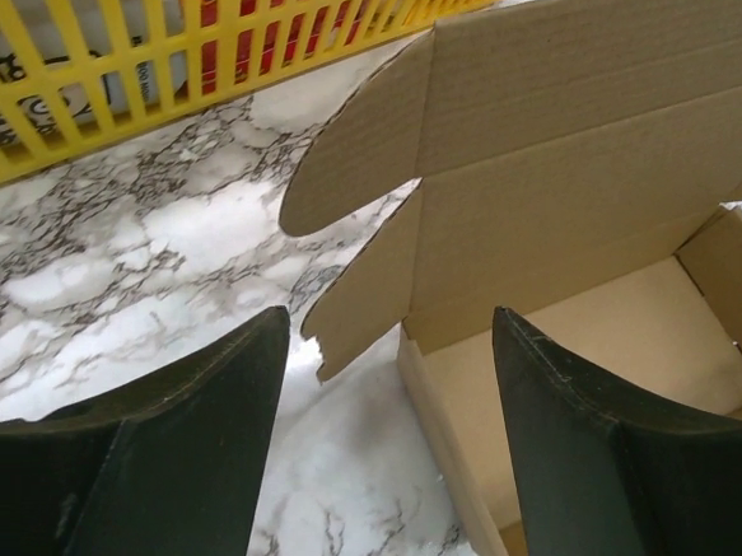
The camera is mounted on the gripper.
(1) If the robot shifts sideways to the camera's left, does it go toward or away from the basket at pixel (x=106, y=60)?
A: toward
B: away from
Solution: A
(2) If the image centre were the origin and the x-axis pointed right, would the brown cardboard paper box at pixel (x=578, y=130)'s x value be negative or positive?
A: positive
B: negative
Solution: A
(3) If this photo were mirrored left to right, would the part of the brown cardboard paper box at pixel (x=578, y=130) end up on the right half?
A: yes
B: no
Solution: B
